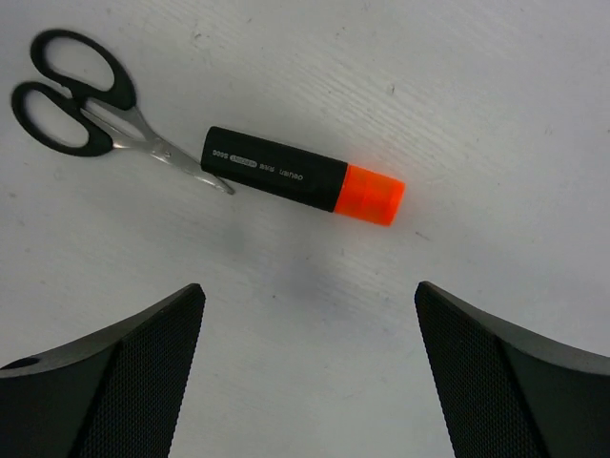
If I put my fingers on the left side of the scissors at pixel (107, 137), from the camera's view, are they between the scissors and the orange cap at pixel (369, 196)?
no
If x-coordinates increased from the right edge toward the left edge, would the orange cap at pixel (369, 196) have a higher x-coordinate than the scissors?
no
